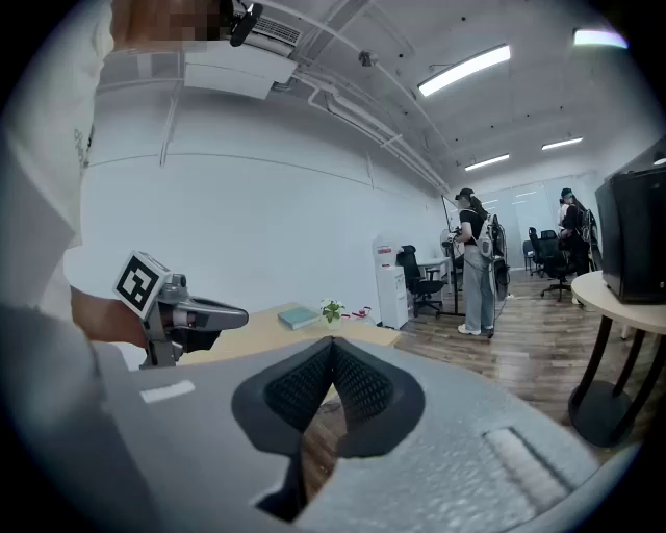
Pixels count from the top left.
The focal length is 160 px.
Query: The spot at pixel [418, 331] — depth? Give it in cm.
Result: roughly 177.8cm
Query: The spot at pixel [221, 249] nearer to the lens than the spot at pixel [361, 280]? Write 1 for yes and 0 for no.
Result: 1
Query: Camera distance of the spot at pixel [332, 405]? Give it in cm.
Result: roughly 92.3cm
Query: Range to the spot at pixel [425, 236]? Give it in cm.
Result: roughly 340.7cm
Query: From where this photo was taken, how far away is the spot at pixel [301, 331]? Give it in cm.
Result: roughly 71.2cm
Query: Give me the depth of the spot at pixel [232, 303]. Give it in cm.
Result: roughly 105.4cm
